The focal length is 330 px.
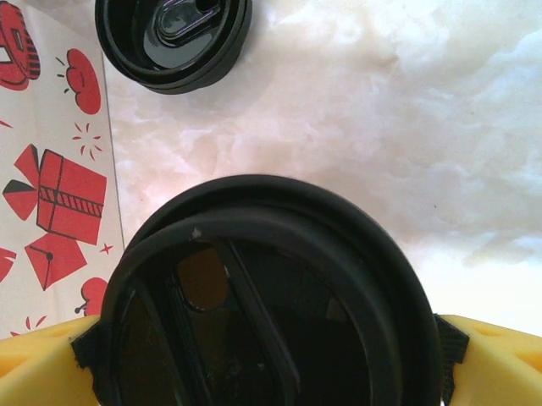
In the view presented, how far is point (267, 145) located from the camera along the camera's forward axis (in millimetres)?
200

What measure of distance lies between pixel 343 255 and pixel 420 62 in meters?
0.150

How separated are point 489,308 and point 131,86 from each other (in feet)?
0.831

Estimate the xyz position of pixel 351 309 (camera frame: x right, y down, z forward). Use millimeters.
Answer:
(17, 21, 69)

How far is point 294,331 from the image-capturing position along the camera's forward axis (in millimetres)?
77

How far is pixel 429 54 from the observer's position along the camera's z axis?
175mm

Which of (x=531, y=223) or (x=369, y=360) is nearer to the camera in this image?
(x=369, y=360)

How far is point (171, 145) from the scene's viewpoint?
0.219 metres

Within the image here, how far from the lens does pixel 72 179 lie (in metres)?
0.199

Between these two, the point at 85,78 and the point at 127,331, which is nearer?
the point at 127,331

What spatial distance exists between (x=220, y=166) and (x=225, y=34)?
74 mm

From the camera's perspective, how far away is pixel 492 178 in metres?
0.164

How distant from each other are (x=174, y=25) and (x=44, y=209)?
0.423ft

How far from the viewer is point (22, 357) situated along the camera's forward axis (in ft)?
0.225

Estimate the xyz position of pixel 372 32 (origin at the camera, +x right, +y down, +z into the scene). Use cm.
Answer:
(5.6, -9.7, 18.4)

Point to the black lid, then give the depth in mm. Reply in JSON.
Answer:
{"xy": [271, 296], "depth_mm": 77}

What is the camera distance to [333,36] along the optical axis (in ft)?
0.624

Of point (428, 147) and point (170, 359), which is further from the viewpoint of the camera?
point (428, 147)
